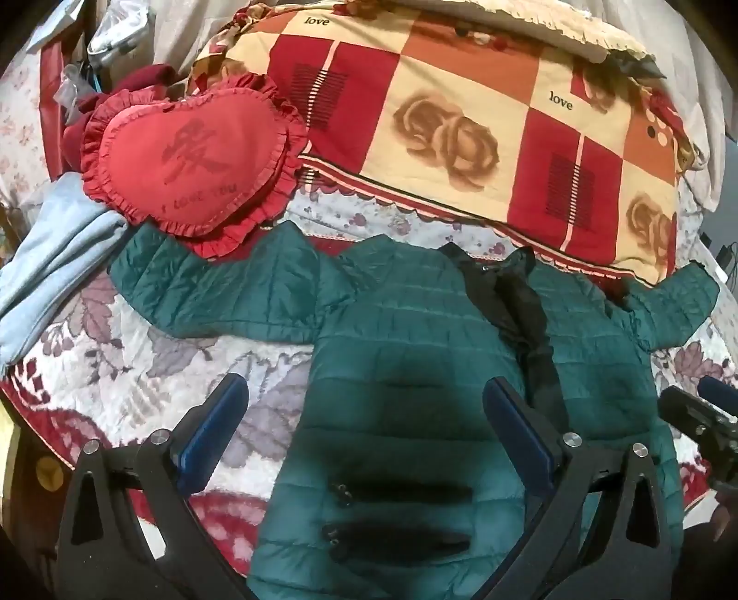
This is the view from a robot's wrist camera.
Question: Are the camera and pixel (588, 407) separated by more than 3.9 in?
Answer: yes

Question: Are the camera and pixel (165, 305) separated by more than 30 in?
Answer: no

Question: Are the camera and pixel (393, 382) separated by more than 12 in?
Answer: no

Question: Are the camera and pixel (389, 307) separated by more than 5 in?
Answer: yes

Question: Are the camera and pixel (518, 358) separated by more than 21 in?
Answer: no

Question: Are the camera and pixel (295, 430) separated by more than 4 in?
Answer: yes

